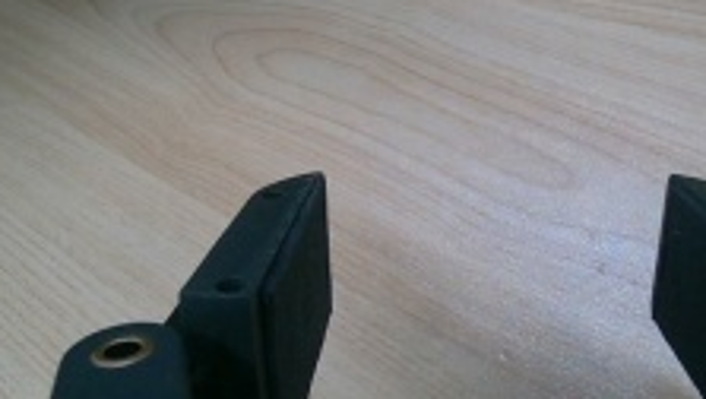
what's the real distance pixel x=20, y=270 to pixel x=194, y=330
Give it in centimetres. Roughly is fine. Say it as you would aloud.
thirteen centimetres

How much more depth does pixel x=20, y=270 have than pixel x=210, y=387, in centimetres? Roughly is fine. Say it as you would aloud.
eleven centimetres

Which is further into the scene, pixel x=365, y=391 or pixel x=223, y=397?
pixel x=365, y=391

